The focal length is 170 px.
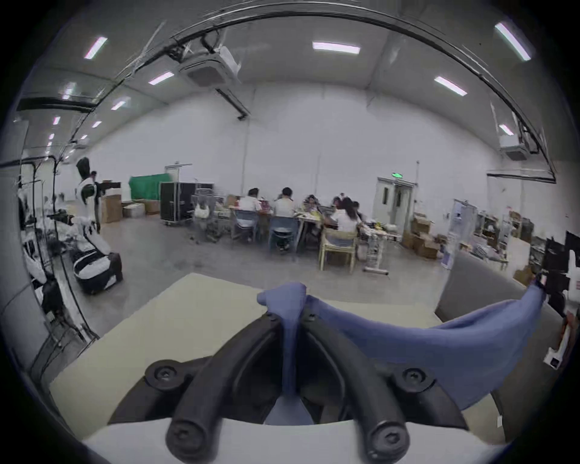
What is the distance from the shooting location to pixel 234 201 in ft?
12.985

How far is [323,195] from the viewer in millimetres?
5490

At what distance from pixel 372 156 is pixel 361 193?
1.347 meters

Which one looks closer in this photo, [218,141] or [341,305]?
[341,305]

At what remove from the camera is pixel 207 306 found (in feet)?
2.970

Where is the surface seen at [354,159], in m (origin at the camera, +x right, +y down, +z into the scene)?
(2.128, -2.412, 5.075)

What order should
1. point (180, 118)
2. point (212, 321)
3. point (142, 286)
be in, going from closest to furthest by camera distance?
point (212, 321) < point (142, 286) < point (180, 118)

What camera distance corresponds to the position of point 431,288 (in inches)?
88.67

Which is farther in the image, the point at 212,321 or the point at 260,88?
the point at 260,88

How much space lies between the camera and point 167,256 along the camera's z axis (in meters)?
2.470

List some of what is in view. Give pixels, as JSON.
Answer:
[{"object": "shirt", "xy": [439, 354]}]

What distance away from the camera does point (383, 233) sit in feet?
8.527

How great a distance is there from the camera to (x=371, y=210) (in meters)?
5.372

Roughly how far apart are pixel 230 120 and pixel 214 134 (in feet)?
2.787

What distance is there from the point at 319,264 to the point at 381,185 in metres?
4.065

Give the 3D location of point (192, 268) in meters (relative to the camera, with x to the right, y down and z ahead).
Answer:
(-1.446, 0.522, 2.256)

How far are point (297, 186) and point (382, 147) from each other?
3266 millimetres

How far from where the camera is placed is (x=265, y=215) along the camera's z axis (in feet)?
10.821
